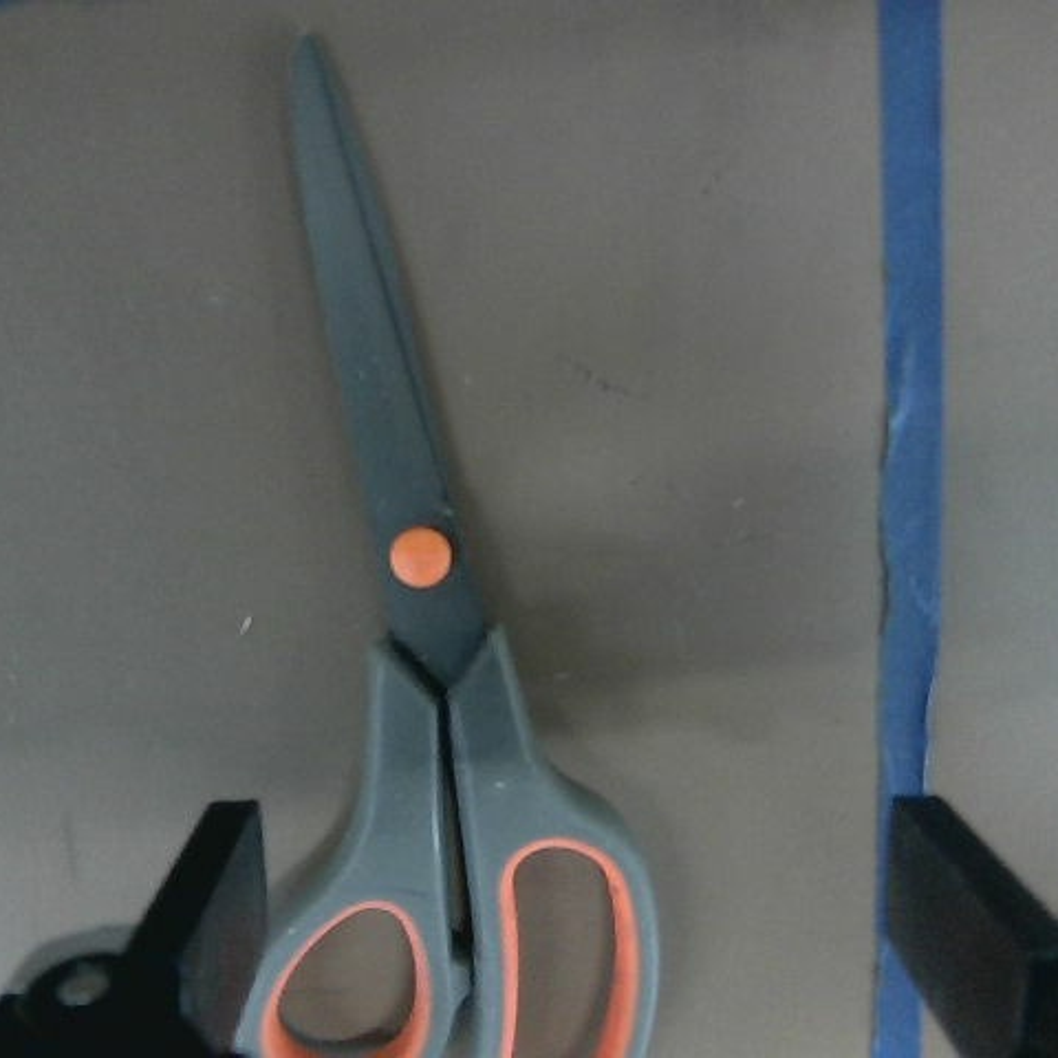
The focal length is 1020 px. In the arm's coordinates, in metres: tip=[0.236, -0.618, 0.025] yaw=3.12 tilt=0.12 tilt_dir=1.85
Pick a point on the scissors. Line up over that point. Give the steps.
Scissors: at (450, 739)
Going straight down, the gripper lands at: (557, 842)
Gap right in the image ~ -0.018 m
Gap up in the image ~ 0.019 m
Image right, in the arm's axes = (cos(yaw), sin(yaw)) = (cos(3.12), sin(3.12)) = (-1.000, 0.022)
Image up, in the arm's axes = (-sin(yaw), cos(yaw)) = (-0.022, -1.000)
Move = gap right * image right + gap up * image up = -0.018 * (-1.000, 0.022) + 0.019 * (-0.022, -1.000) = (0.018, -0.019) m
New position = tip + move = (0.236, -0.618) + (0.018, -0.019) = (0.254, -0.637) m
Distance to move = sqrt(0.018**2 + (-0.019)**2) = 0.026 m
Lined up before moving (within 0.02 m)? 0.026 >= 0.02, so no
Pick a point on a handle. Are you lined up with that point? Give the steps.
Handle: at (519, 810)
Going straight down, the gripper lands at: (557, 842)
Gap right in the image ~ -0.007 m
Gap up in the image ~ 0.007 m
Image right, in the arm's axes = (cos(yaw), sin(yaw)) = (cos(3.12), sin(3.12)) = (-1.000, 0.022)
Image up, in the arm's axes = (-sin(yaw), cos(yaw)) = (-0.022, -1.000)
Move = gap right * image right + gap up * image up = -0.007 * (-1.000, 0.022) + 0.007 * (-0.022, -1.000) = (0.007, -0.007) m
New position = tip + move = (0.236, -0.618) + (0.007, -0.007) = (0.243, -0.625) m
Distance to move = sqrt(0.007**2 + (-0.007)**2) = 0.010 m
Lined up (within 0.02 m)? 0.010 < 0.02, so yes
